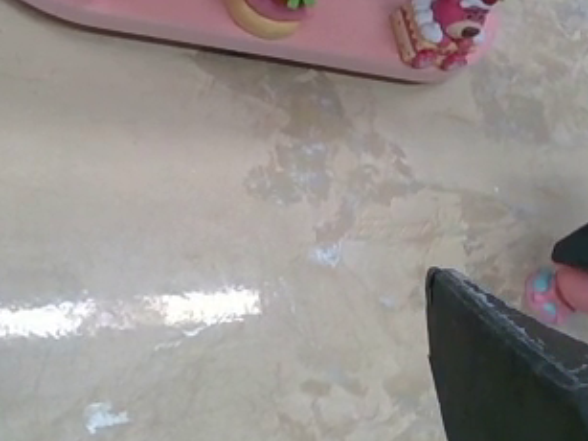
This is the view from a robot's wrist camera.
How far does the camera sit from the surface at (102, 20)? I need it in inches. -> 15.5 inches
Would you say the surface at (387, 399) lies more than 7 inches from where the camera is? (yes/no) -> yes
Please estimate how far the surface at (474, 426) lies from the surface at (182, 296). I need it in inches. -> 11.1 inches
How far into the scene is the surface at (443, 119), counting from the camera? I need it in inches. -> 21.0 inches
